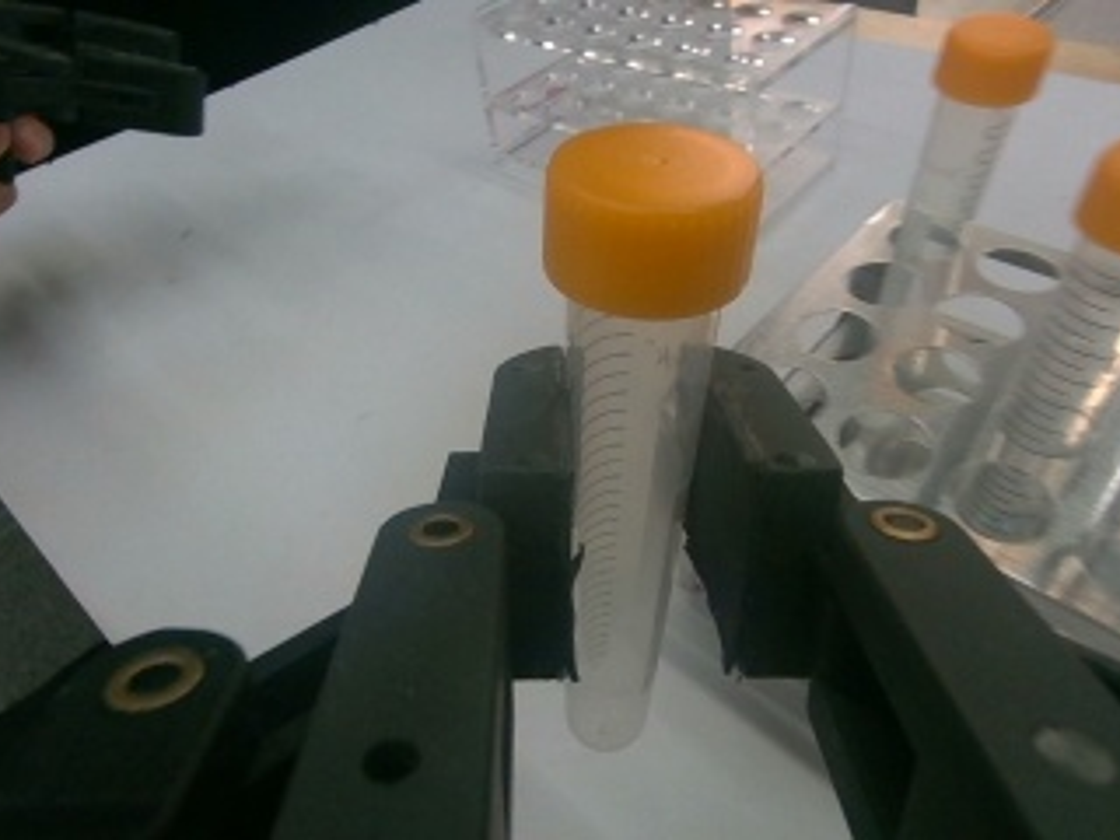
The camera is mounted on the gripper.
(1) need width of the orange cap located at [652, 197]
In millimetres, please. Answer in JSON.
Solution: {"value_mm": 19}
